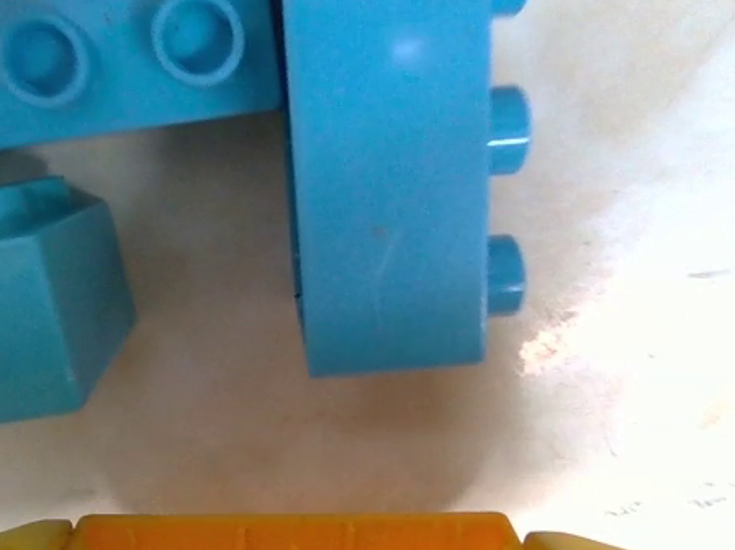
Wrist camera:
Prompt: Find the depth of the spot at <143, 506>. Give it in cm. Number only.
Response: 10.1

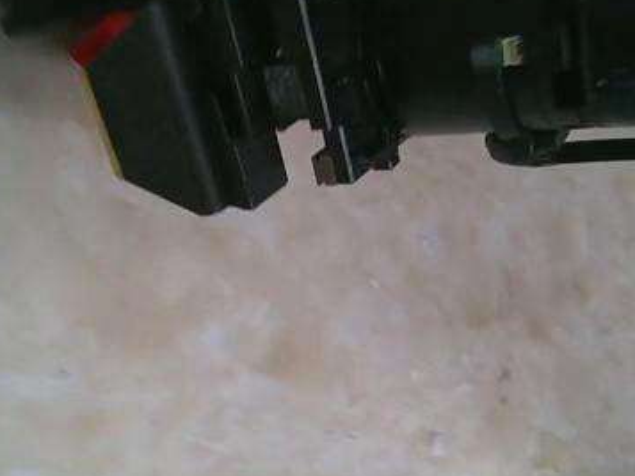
Prompt: Find the depth of the spot at <137, 409>. Give it in cm. Number only.
Response: 27.2

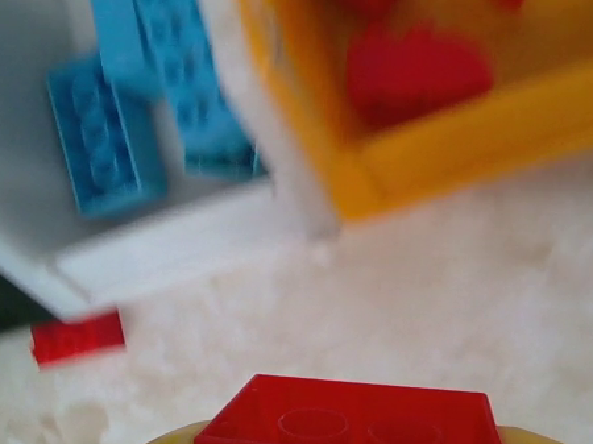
Prompt: Find the depth of the spot at <364, 411>. Give it in cm. Number only.
Response: 8.4

